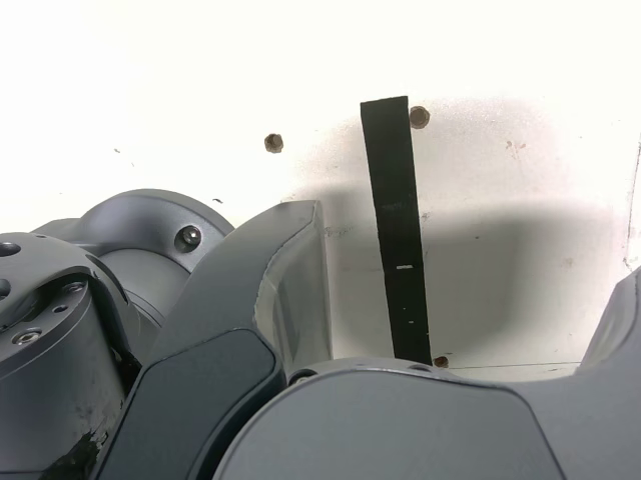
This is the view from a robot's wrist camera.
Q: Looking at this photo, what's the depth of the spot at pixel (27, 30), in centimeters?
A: 16.9cm.
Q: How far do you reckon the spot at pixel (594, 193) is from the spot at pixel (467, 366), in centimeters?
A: 11.0cm.
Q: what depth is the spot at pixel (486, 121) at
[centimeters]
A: 16.3cm.
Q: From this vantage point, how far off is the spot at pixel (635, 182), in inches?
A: 6.5in.
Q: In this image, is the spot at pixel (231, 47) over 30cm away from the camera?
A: No.
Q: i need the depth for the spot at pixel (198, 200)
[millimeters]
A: 193mm.
